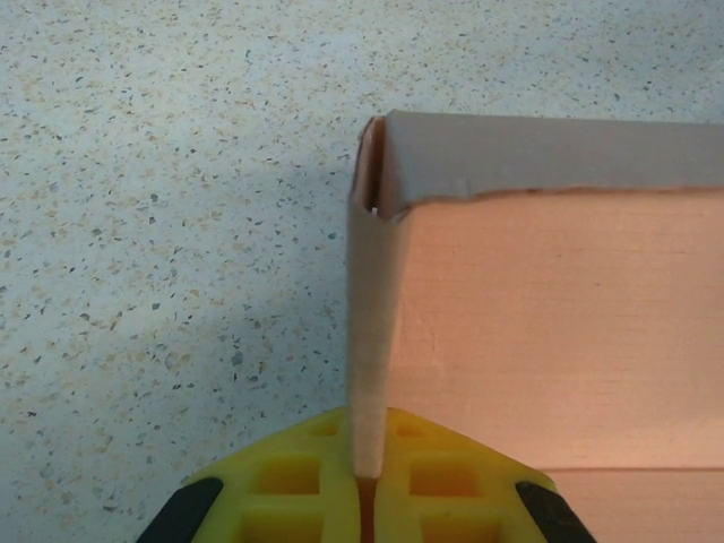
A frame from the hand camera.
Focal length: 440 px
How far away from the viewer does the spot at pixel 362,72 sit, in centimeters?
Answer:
23.6
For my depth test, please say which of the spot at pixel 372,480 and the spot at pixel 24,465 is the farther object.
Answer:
spot at pixel 24,465
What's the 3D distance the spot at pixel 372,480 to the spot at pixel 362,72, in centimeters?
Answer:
22.1
